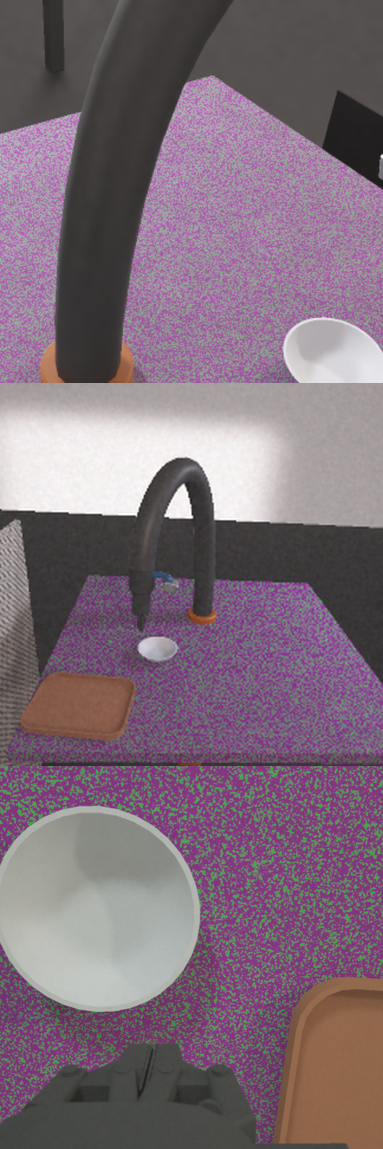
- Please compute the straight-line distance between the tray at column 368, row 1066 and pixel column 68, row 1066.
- They're about 20.5 cm apart.
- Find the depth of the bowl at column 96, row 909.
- 21.2 cm.
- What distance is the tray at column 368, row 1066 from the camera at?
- Its depth is about 23.9 cm.
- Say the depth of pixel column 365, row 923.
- It's 22.0 cm away.
